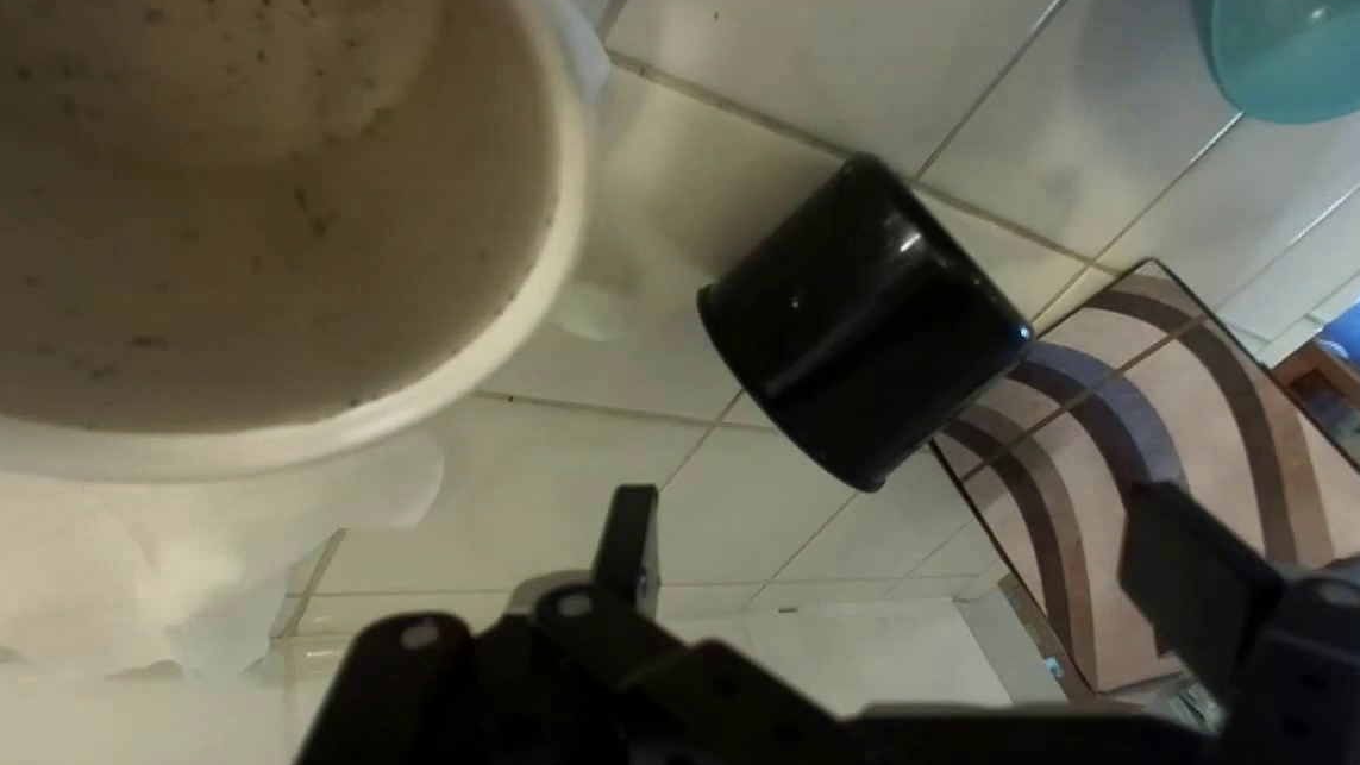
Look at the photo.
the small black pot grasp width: 0.06 m
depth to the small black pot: 0.21 m
